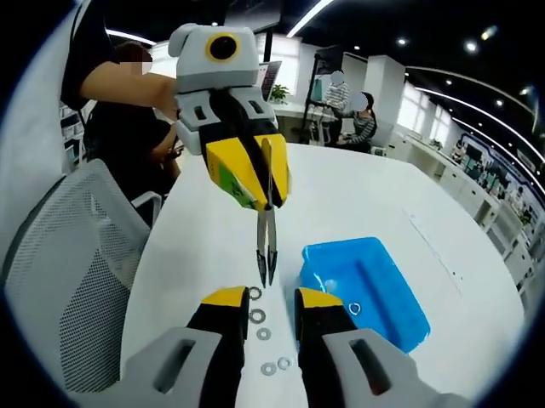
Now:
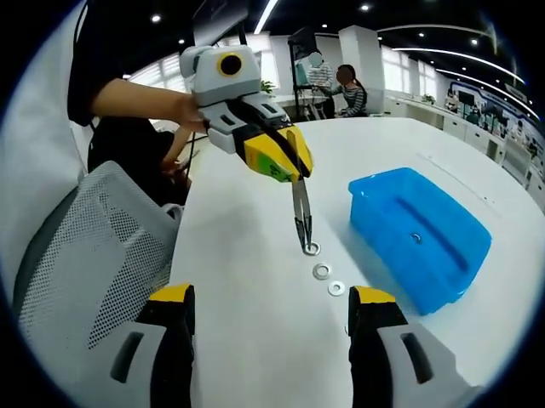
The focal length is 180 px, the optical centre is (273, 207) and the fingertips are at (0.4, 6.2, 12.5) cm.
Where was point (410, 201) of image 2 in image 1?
[367, 268]
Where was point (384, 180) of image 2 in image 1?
[345, 248]
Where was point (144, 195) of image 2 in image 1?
[123, 196]
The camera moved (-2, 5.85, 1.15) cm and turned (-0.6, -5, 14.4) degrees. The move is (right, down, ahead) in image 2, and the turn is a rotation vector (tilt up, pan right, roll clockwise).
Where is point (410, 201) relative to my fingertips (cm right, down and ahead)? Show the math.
In image 1: (367, 268)
Lens distortion: too large to triangulate
Depth by eye ≈ 20.9 cm
Right of the camera ≈ 20.1 cm
Down from the camera ≈ -1.0 cm
Offset = (right, down, depth) - fingertips = (20.1, -1.0, 20.9) - (0.4, 6.2, 12.5) = (19.7, -7.2, 8.4) cm
Between the fingers? no
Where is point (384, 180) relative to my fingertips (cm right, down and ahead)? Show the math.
In image 1: (345, 248)
Lens distortion: too large to triangulate
Depth by eye ≈ 20.0 cm
Right of the camera ≈ 14.4 cm
Down from the camera ≈ -3.5 cm
Offset = (right, down, depth) - fingertips = (14.4, -3.5, 20.0) - (0.4, 6.2, 12.5) = (14.0, -9.7, 7.5) cm
Between the fingers? no
